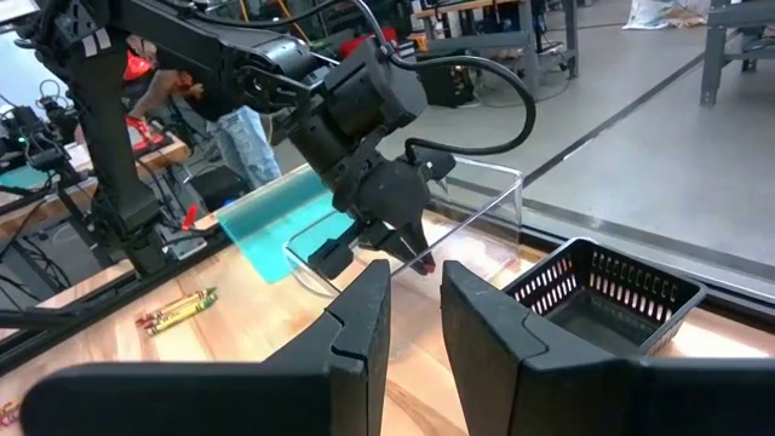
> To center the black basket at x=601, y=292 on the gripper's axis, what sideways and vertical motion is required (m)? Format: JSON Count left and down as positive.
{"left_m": -0.192, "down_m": 0.140}
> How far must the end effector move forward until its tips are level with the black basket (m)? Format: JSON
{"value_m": 0.225}
